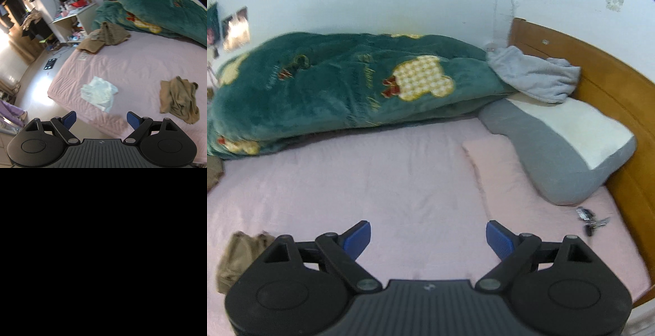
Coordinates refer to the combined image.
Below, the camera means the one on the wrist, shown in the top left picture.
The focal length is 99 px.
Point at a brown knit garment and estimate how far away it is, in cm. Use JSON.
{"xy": [110, 33], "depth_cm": 60.9}
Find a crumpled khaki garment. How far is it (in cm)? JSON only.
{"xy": [178, 99], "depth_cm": 35.5}
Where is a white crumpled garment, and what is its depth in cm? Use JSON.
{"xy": [99, 93], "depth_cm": 46.7}
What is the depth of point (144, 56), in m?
0.55
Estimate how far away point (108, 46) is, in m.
0.68
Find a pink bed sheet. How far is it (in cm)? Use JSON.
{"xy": [136, 60], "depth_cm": 55.3}
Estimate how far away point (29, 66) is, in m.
1.97
